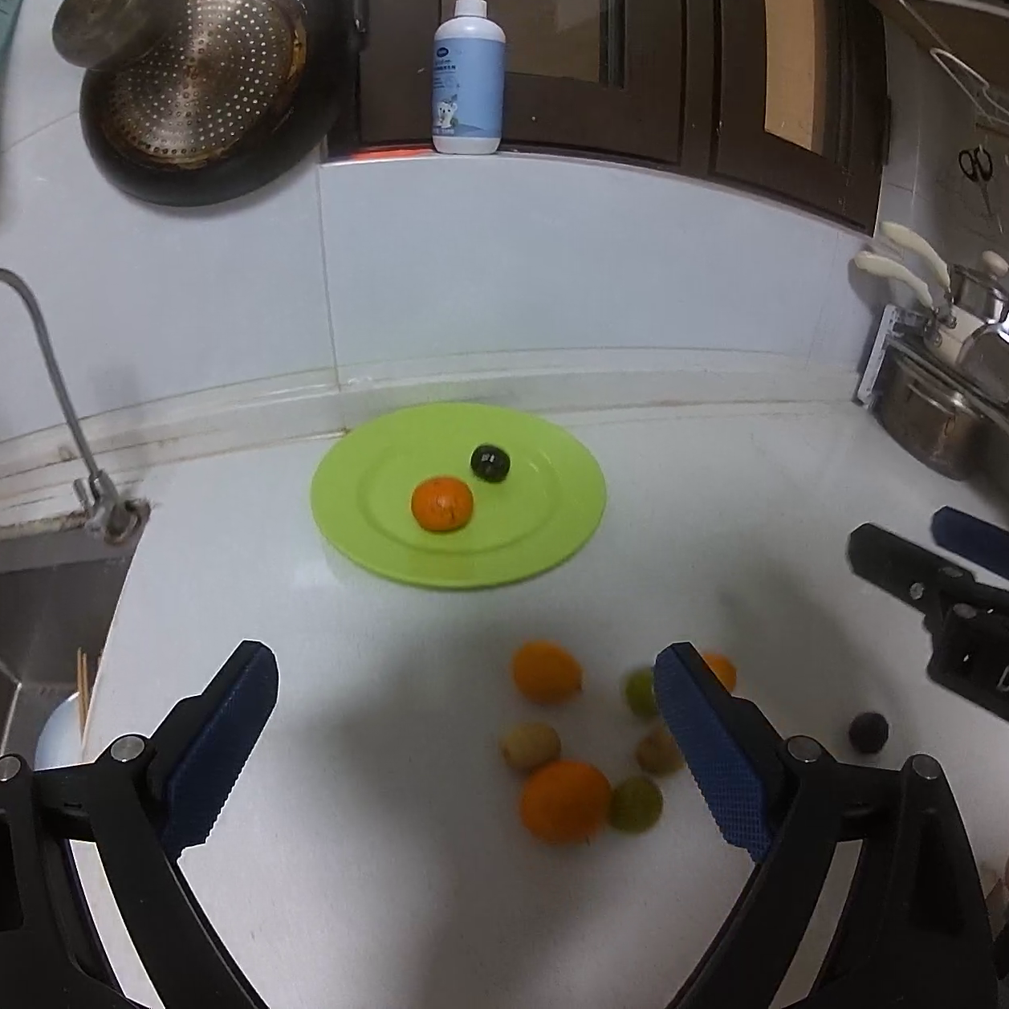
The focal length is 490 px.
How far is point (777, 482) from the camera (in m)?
0.40
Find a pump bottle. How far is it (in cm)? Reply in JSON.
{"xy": [468, 87], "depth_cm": 28.5}
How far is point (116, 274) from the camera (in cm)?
30.8
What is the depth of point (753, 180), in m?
0.41
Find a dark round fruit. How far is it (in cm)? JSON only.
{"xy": [490, 462], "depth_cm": 37.1}
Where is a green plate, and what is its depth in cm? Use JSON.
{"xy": [543, 543], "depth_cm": 31.8}
